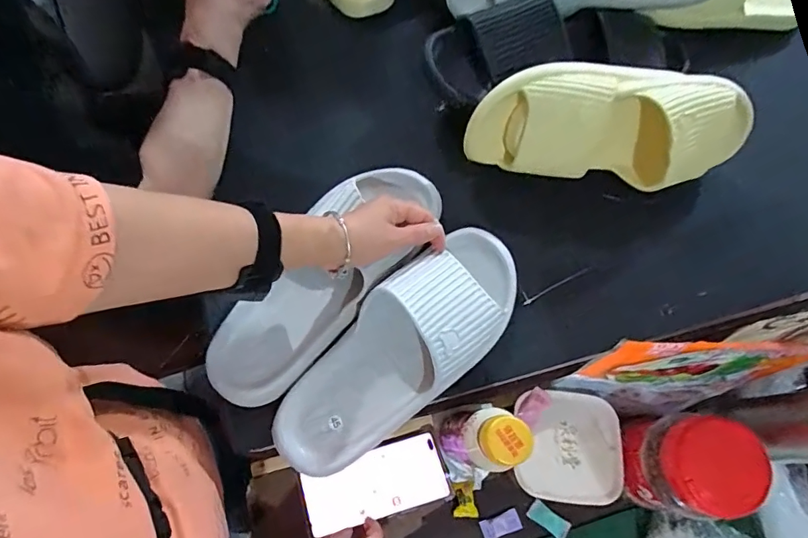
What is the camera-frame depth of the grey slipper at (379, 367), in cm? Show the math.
Edge pixels: (277, 452), (512, 256)
Actual size across the line of sight ~ 28.4 cm
Size in pixels = sqrt((512 - 277)**2 + (452 - 256)**2) = 306 px
Focal length ~ 470 px
Distance = focal length * actual size / size in pixels = 470 * 28.4 / 306 = 43.6 cm
